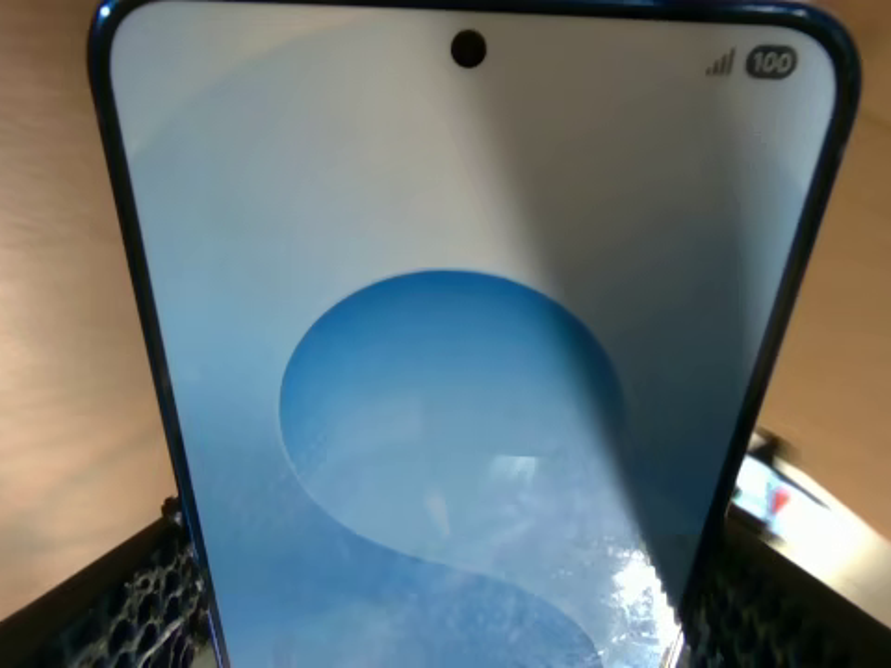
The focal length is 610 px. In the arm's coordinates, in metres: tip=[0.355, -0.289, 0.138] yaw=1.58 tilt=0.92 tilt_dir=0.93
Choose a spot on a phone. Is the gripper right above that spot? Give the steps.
Phone: pixel (472, 201)
Where the gripper would land: (443, 548)
Gap right in the picture ~ 0.020 m
Gap up in the picture ~ 0.050 m
Picture right, in the arm's axes = (cos(yaw), sin(yaw)) = (cos(1.58), sin(1.58)) = (-0.009, 1.000)
Picture up, in the arm's axes = (-sin(yaw), cos(yaw)) = (-1.000, -0.009)
Move = gap right * picture right + gap up * picture up = 0.020 * (-0.009, 1.000) + 0.050 * (-1.000, -0.009) = (-0.050, 0.020) m
Target = tip + move = (0.355, -0.289) + (-0.050, 0.020) = (0.305, -0.269) m
Distance to move = sqrt((-0.050)**2 + 0.020**2) = 0.054 m
Lined up (within 0.02 m)? 0.054 >= 0.02, so no
